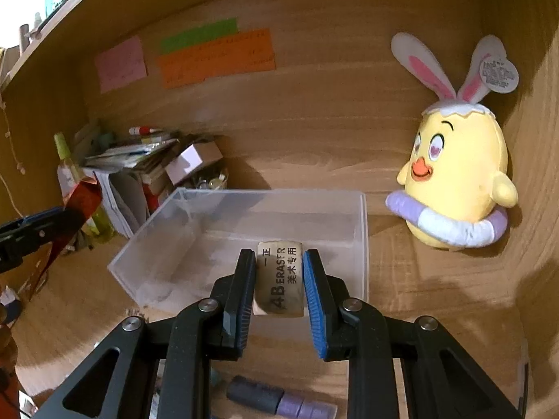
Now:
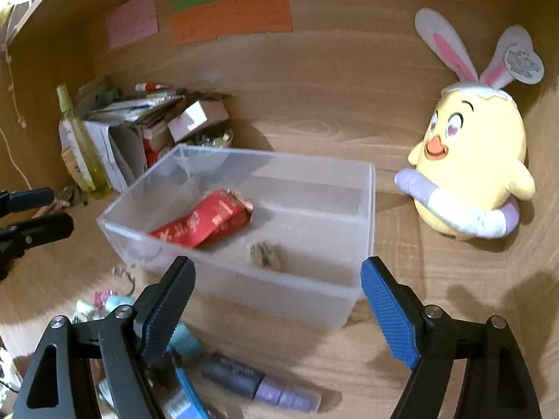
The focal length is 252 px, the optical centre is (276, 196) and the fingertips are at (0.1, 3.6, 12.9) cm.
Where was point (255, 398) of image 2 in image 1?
[277, 414]
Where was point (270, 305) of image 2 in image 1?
[279, 332]
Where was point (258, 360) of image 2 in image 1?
[275, 382]
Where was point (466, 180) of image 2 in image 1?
[452, 196]
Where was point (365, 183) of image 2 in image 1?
[357, 209]
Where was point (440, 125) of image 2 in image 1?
[423, 147]
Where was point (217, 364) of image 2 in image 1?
[240, 384]
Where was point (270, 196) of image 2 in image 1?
[269, 230]
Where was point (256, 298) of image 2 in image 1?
[266, 327]
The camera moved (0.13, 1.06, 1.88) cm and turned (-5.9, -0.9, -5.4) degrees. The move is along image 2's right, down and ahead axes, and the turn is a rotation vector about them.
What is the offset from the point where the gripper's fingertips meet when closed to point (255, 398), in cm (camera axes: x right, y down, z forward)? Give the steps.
Match in image 1: (277, 414)
Lens distortion: too large to triangulate
Estimated depth ≈ 13.8 cm
Right of the camera ≈ -1.5 cm
Down from the camera ≈ 14.7 cm
From the fingertips = (right, down, depth) − fingertips = (-1.5, 14.7, 13.8) − (0.1, 3.6, 12.9) = (-1.6, 11.1, 0.9) cm
If I closed now, would that point be between the fingertips? no
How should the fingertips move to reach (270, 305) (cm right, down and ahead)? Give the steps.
Match in image 1: (279, 332)
Lens distortion: too large to triangulate
Estimated depth ≈ 19.7 cm
Right of the camera ≈ -0.5 cm
Down from the camera ≈ 9.1 cm
From the fingertips = (right, down, depth) − fingertips = (-0.5, 9.1, 19.7) − (0.1, 3.6, 12.9) = (-0.6, 5.5, 6.8) cm
If I closed now, would that point be between the fingertips? no
